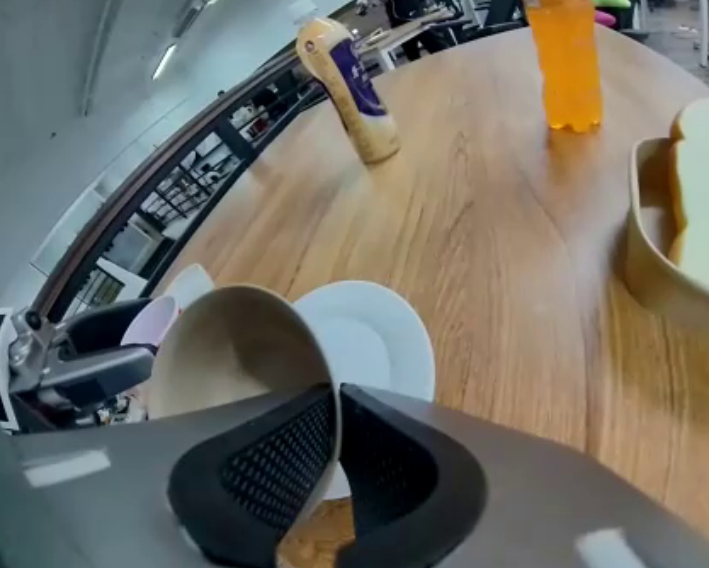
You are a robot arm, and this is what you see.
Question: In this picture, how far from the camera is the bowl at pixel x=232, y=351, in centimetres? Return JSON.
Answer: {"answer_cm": 14.2}

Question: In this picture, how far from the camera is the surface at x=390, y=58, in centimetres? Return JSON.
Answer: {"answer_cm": 149.2}

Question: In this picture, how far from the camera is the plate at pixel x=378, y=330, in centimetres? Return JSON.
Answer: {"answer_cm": 18.2}

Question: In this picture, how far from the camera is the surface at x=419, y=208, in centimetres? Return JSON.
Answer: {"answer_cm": 24.3}

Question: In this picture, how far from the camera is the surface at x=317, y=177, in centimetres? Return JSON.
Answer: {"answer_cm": 40.6}

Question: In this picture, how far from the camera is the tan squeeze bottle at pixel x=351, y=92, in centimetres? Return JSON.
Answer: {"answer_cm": 25.9}

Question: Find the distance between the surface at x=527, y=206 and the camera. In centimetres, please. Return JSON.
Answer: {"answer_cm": 18.2}

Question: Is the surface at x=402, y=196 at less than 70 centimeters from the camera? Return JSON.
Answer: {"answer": true}

